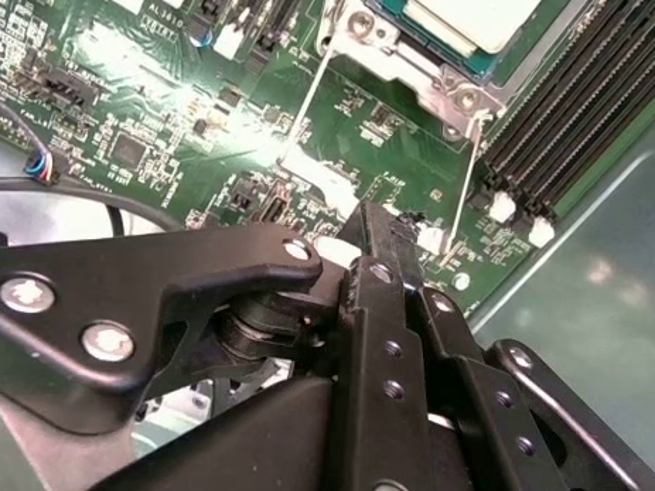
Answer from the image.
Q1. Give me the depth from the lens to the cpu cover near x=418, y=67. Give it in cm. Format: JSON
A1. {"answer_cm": 19.5}

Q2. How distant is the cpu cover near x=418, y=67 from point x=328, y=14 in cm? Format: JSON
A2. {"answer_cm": 3.5}

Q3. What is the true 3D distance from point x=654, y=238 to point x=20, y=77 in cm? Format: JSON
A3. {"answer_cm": 22.8}

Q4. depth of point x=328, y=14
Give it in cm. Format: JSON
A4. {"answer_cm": 19.2}

